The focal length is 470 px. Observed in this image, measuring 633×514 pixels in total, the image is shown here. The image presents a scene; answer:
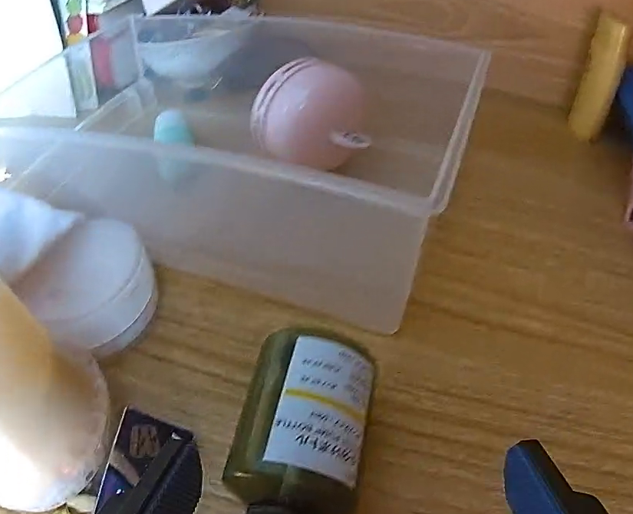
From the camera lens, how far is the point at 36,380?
0.130m

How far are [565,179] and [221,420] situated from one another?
0.826ft

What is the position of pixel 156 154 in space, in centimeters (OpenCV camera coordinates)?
(-6.0, -3.9, 16.8)

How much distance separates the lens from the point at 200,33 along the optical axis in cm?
29.8

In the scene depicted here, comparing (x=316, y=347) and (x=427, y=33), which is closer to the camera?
(x=316, y=347)

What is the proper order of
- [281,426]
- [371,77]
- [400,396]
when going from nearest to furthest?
[281,426]
[400,396]
[371,77]

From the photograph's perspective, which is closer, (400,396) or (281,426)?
(281,426)

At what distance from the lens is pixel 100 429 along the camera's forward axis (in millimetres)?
145

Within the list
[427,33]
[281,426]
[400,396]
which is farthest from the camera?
[427,33]

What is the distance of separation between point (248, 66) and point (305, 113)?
0.369 feet

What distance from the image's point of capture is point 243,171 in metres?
0.155

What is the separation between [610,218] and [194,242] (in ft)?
0.771

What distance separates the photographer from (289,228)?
16.7 cm

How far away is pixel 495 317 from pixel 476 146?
147mm

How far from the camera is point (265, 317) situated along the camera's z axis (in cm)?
19.6

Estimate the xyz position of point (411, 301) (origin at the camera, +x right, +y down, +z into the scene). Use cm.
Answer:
(4.1, 1.9, 20.3)

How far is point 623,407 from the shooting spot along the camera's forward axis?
0.524ft

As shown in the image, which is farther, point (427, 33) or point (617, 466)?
point (427, 33)

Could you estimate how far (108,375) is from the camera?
177 mm

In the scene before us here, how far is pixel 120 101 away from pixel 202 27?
0.083 meters

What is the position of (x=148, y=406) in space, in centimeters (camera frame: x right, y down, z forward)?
(-6.6, 5.6, 16.7)

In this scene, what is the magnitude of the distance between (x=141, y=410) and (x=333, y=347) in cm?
7.1

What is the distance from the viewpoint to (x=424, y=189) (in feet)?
0.840
